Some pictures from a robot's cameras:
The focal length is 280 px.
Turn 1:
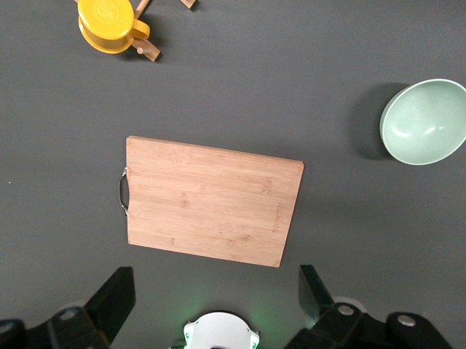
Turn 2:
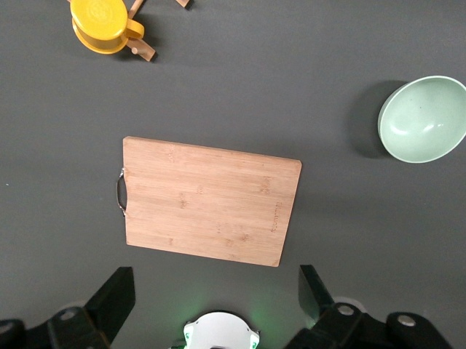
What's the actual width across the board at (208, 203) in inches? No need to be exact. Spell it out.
Thirteen inches

